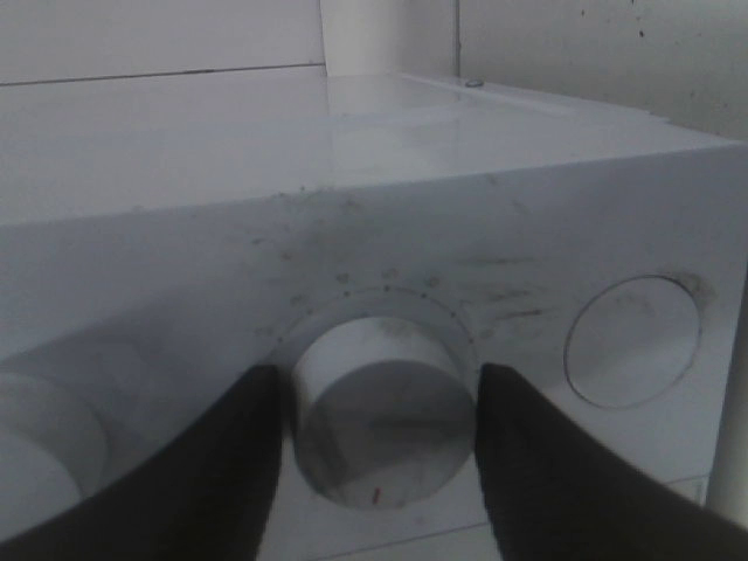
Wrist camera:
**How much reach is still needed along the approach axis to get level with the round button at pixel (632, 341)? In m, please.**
0.022

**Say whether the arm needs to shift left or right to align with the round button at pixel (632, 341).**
right

